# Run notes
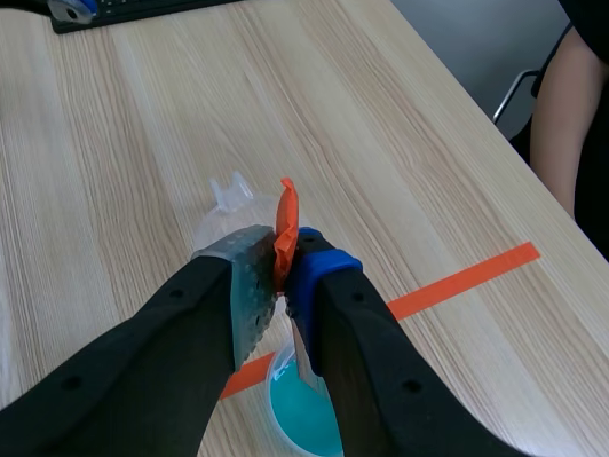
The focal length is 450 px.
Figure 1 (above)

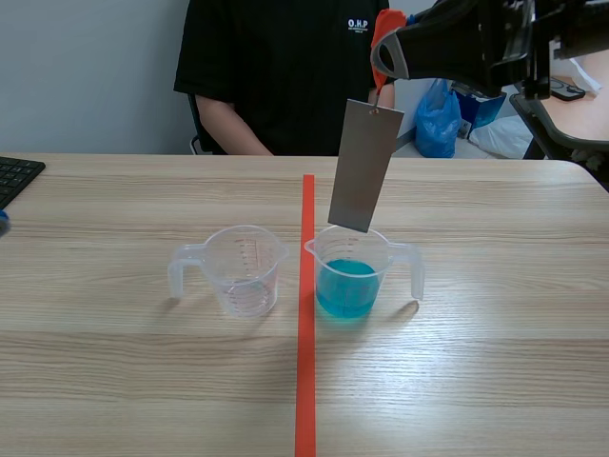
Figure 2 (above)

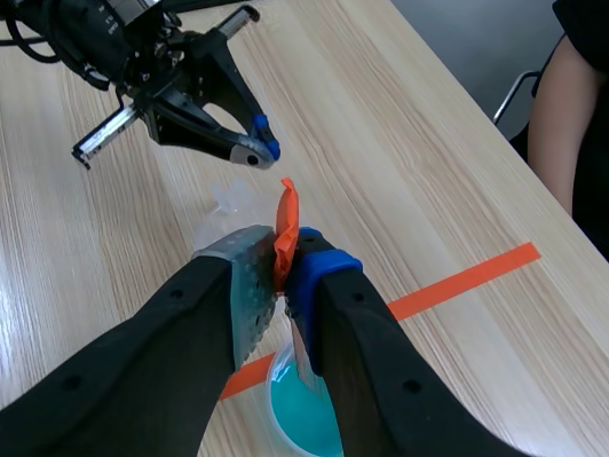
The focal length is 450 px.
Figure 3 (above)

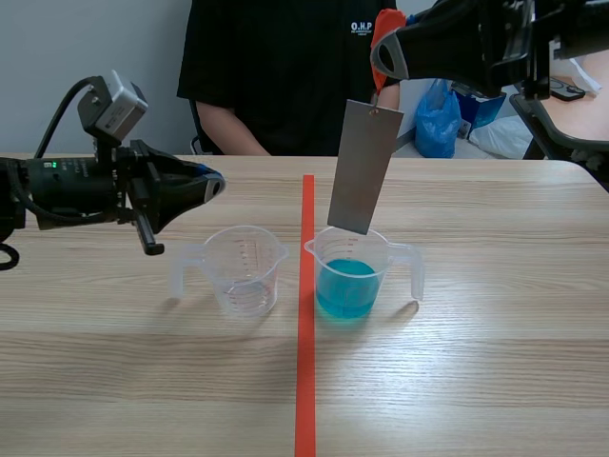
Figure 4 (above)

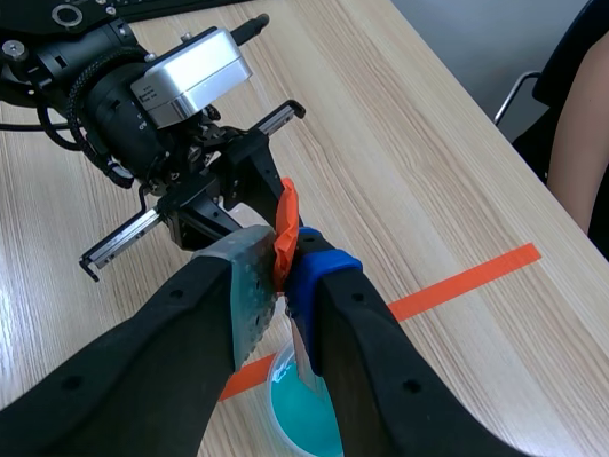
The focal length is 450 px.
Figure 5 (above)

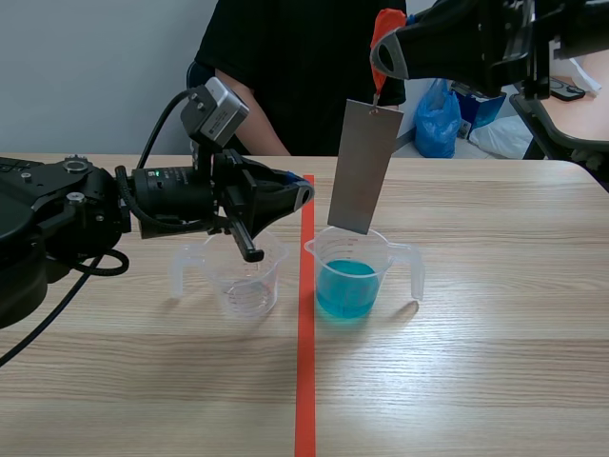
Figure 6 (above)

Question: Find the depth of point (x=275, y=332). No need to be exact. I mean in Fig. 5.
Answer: The depth is 42 cm.

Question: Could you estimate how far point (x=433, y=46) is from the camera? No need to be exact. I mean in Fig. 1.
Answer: Looks like 89 cm.

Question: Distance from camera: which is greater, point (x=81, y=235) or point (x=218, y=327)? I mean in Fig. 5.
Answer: It would be point (x=81, y=235).

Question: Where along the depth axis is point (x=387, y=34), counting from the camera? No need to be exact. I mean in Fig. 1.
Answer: Looks like 64 cm.

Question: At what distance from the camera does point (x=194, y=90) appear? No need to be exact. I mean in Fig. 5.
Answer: I'd say 19 cm.

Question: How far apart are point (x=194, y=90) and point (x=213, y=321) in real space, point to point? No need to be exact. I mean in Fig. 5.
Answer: Roughly 13 cm in a straight line.

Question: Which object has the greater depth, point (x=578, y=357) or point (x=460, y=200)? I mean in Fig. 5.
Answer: Point (x=460, y=200) is deeper.

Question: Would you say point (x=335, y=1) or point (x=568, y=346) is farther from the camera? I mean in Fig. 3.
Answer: Point (x=335, y=1), it's more distant.

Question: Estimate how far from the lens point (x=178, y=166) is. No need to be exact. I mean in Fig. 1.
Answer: Somewhere near 51 cm.

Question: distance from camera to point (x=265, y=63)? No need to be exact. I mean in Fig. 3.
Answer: About 60 cm.

